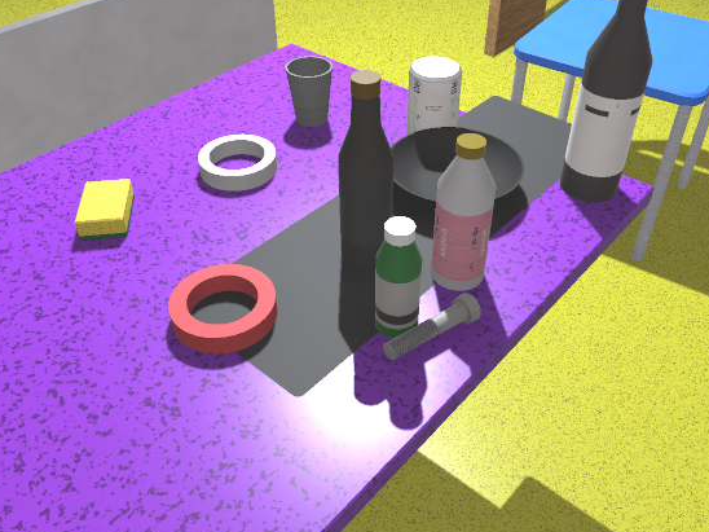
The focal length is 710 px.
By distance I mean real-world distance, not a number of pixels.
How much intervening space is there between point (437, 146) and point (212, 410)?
50.6 cm

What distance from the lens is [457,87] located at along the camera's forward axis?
98.3 cm

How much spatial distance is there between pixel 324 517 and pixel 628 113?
582mm

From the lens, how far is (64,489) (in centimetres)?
62.8

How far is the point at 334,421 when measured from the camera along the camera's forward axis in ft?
2.219

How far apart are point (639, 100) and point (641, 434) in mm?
779

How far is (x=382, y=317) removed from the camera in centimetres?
74.1

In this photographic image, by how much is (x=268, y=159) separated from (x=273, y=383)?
37.0 centimetres

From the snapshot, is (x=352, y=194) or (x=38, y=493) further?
(x=352, y=194)

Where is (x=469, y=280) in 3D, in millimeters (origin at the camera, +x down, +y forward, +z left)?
(16, 798, -129)

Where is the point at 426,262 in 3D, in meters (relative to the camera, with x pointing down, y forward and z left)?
(-0.005, 0.845, -0.085)

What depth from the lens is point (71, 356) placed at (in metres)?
0.743

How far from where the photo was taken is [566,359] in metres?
1.523

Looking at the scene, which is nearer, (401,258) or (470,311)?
(401,258)

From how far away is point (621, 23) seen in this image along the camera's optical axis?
2.608ft

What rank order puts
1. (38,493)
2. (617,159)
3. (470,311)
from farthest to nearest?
(617,159) → (470,311) → (38,493)

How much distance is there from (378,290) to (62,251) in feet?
1.326

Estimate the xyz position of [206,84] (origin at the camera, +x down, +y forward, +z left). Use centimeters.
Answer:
(-30.1, 118.8, 24.6)

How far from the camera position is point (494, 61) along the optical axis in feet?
8.535

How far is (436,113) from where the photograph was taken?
0.994m

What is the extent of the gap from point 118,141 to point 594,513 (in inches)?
39.70

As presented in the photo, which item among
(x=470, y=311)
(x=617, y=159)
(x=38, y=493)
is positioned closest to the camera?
(x=38, y=493)
